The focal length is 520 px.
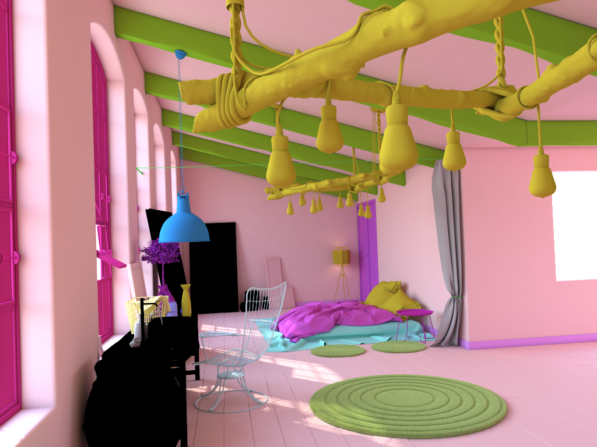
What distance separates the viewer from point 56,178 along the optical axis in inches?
129

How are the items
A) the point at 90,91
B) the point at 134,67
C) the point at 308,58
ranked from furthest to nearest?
the point at 134,67, the point at 90,91, the point at 308,58

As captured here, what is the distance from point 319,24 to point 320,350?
4.73 metres

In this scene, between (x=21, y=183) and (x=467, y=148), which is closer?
(x=21, y=183)

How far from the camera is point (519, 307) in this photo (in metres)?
7.59

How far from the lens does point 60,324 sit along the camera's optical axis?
326cm

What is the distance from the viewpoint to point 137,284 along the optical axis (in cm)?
574

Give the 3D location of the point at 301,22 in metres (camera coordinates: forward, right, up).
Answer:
(4.72, 0.02, 1.89)

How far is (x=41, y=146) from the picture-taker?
3.16m

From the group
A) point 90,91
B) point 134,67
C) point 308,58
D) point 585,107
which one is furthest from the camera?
point 134,67

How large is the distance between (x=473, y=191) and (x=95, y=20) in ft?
17.9

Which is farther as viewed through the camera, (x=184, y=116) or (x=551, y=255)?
(x=184, y=116)

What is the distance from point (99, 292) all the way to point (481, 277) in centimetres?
522

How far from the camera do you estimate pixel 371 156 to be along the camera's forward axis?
9.29 meters

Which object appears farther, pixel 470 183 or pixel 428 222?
pixel 428 222

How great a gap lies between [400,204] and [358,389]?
5285 millimetres

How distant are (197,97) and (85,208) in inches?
96.3

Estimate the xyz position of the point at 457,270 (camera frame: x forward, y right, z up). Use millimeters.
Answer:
(7606, 2337, -611)

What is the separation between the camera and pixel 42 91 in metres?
3.17

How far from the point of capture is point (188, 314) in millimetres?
5985

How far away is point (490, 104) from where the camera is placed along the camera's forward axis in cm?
234

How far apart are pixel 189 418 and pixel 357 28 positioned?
445cm

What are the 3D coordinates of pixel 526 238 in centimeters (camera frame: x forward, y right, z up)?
(765, 338, -14)
